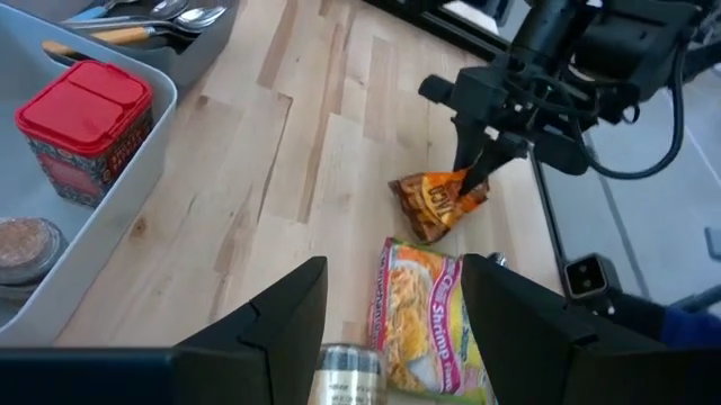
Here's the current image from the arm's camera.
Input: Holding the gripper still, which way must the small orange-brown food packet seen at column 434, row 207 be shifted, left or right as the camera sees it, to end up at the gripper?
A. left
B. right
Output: A. left
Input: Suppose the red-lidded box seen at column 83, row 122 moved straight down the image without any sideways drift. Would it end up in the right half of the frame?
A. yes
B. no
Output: B. no
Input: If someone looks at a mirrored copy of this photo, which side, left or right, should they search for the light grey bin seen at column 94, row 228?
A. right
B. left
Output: A. right
